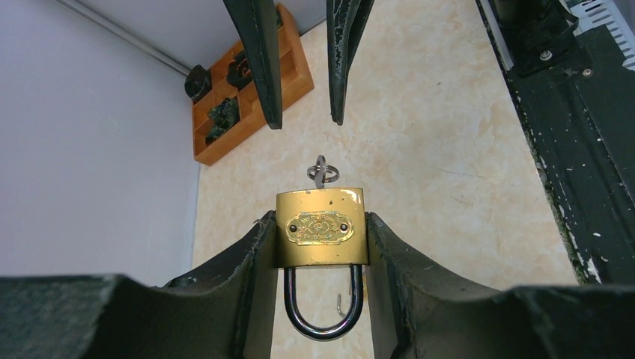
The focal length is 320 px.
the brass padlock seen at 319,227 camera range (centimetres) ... 12.5
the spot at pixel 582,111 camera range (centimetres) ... 38.2
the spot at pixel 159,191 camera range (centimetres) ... 76.8
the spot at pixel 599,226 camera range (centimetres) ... 34.5
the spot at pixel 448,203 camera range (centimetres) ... 44.8
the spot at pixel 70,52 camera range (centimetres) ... 68.7
